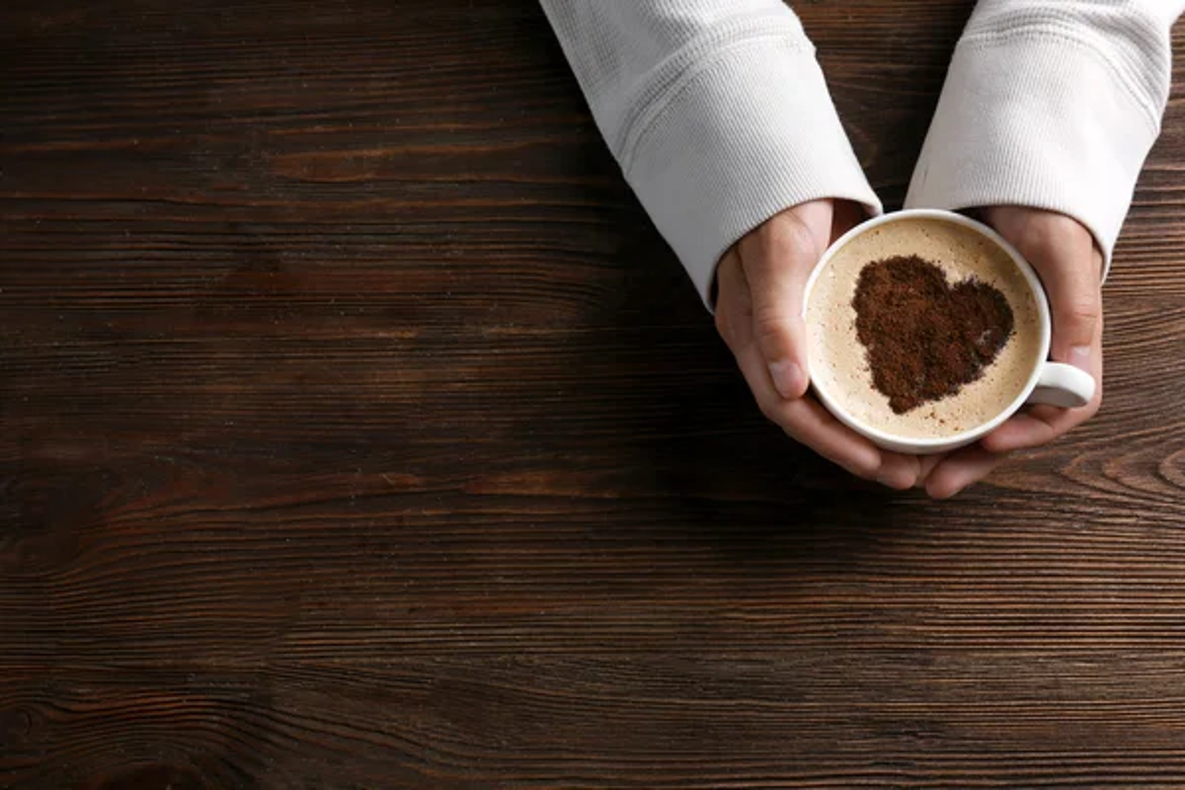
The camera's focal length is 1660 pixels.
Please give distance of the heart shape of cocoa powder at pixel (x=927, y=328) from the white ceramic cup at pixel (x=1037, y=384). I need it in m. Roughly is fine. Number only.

0.05

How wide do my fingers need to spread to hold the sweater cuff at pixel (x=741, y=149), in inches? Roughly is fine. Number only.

4

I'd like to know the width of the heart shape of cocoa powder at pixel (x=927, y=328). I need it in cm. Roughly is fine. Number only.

6

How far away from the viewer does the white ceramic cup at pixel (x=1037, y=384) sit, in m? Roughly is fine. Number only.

0.64

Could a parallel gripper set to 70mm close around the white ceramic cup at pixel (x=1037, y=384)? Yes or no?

No

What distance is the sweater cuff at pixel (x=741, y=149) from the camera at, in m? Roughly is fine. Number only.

0.71

